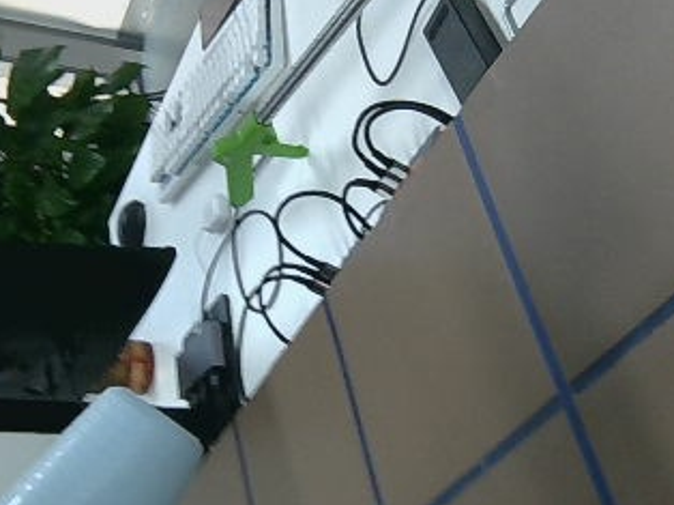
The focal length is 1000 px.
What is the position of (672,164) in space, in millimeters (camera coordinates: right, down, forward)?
(188, -49, 561)

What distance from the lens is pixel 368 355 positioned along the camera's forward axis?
0.839 m

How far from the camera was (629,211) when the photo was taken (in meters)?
0.588

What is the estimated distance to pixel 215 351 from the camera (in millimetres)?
1275

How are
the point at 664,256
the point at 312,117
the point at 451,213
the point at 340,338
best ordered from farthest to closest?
the point at 312,117 → the point at 340,338 → the point at 451,213 → the point at 664,256

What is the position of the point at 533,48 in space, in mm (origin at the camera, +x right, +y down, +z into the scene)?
(133, -138, 678)

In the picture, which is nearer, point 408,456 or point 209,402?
point 408,456

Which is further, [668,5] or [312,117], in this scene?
[312,117]

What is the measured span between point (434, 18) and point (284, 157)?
0.362 m

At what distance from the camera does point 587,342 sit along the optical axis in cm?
61.0

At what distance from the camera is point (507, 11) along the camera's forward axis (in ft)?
2.728

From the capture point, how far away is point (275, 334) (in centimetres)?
112.5

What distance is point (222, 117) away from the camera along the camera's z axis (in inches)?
52.19

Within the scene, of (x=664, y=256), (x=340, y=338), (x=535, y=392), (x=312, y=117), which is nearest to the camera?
(x=664, y=256)

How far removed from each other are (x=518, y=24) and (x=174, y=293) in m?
0.822

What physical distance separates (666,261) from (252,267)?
742 millimetres

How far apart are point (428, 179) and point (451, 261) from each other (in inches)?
2.91

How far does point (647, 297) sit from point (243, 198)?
0.662 meters

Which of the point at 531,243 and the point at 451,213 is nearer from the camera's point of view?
the point at 531,243

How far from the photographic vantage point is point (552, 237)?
0.646m

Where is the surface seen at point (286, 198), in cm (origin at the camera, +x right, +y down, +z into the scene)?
(-5.8, -6.2, 115.5)

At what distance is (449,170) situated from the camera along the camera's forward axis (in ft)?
2.481

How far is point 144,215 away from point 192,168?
0.263 metres
